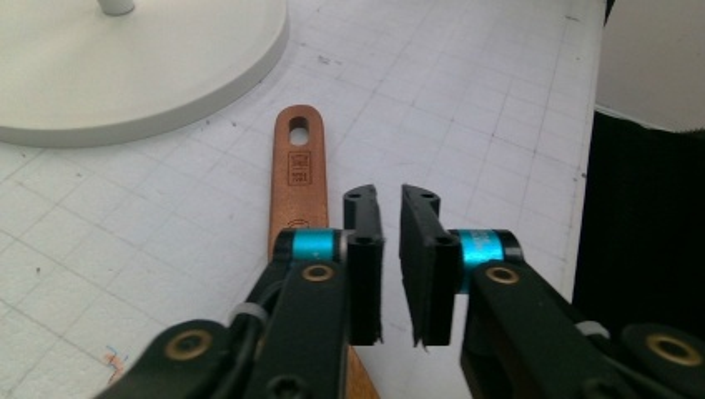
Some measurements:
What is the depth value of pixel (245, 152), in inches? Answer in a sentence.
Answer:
From where the picture was taken, pixel (245, 152) is about 7.2 in away.
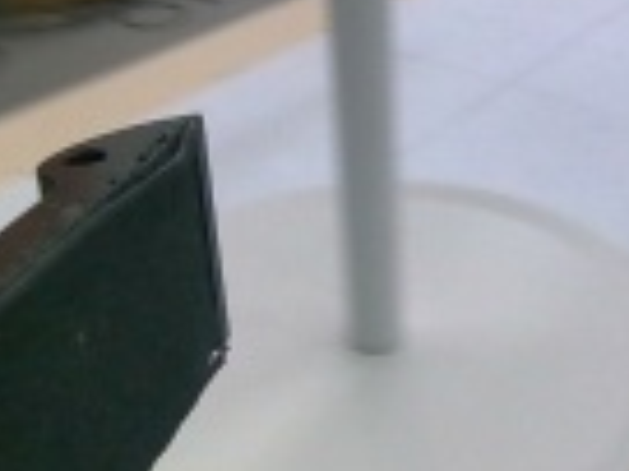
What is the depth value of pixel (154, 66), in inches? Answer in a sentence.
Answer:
From where the picture was taken, pixel (154, 66) is about 23.4 in away.
